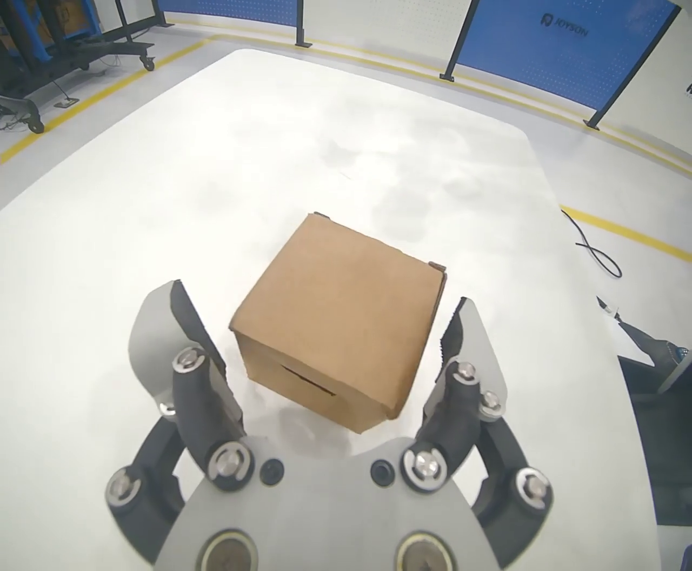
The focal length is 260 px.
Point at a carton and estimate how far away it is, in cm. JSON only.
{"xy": [341, 312], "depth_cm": 10.5}
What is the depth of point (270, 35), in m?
2.367
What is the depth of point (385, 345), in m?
0.104
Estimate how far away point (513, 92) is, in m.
2.316
